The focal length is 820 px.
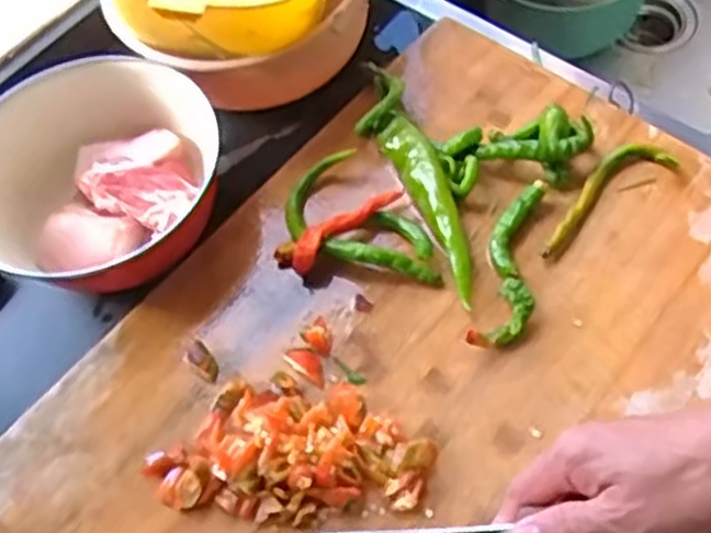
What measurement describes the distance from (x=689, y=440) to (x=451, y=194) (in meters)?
0.274

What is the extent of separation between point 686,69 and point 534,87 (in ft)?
1.153

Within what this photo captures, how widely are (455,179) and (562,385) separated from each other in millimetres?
167

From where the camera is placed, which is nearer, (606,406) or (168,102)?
(606,406)

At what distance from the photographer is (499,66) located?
64.4 cm

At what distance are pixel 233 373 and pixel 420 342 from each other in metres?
0.124

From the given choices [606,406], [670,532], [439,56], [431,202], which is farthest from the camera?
[439,56]

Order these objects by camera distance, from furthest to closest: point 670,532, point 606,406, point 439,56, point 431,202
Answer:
point 439,56, point 431,202, point 606,406, point 670,532

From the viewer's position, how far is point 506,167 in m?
0.581

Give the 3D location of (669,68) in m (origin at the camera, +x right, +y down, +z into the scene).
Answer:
(0.352, -0.222, 0.890)

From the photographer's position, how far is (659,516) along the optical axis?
1.101 feet

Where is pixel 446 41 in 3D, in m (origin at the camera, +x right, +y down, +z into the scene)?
(0.073, -0.181, 0.654)

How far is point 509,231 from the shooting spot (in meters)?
0.559

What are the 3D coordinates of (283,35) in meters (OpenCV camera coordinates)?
(-0.050, -0.164, 0.586)

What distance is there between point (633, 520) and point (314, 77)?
423 mm

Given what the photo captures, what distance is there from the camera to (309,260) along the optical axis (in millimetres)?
560

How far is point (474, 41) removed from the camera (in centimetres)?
65.5

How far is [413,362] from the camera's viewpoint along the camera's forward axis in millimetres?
535

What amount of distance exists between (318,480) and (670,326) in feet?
0.800

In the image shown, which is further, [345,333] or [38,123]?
[38,123]

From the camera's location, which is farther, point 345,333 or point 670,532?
point 345,333

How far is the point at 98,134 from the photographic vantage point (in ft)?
2.126

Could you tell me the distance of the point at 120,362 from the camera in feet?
1.845
